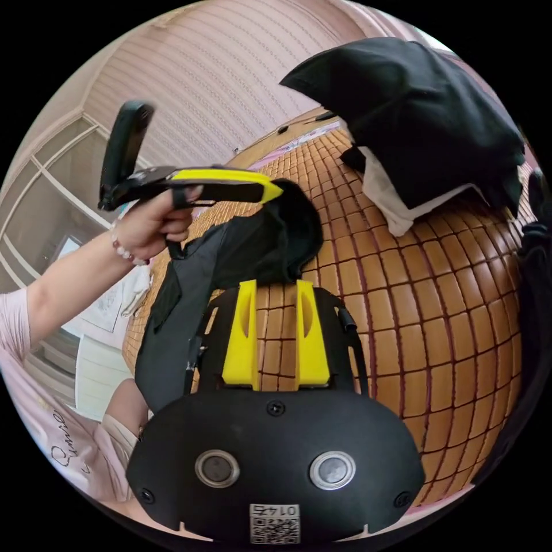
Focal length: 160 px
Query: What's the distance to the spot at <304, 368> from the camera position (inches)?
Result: Approximately 2.4 inches.
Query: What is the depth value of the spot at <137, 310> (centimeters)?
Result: It's roughly 74.6 centimeters from the lens.
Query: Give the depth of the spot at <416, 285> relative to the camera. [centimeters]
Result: That's 11.5 centimeters.
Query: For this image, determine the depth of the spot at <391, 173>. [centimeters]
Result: The depth is 9.7 centimeters.
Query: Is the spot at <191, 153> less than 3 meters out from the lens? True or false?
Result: True.
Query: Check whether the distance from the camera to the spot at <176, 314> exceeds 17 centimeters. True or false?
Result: True.
